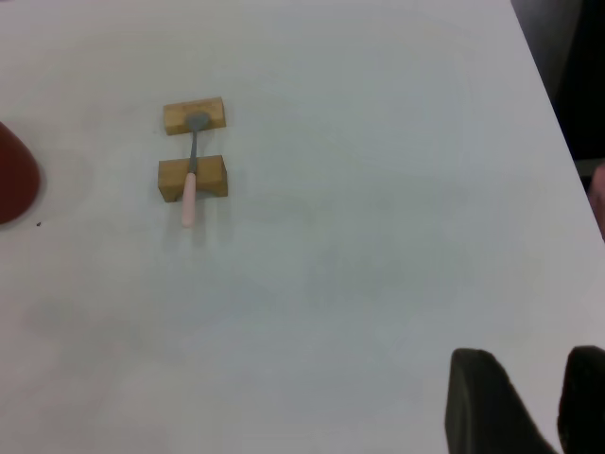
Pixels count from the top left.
Compute the depth of the point at [472, 171] in camera coordinates. Tell me briefly. Answer: Looking through the camera, the point at [472, 171] is about 20.3 inches away.
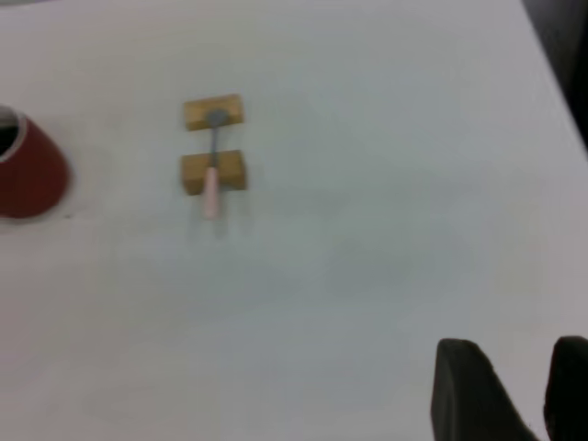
Compute the depth of the point at [336, 410] in camera coordinates. Tell me briefly. Answer: Looking through the camera, the point at [336, 410] is about 16.5 inches away.
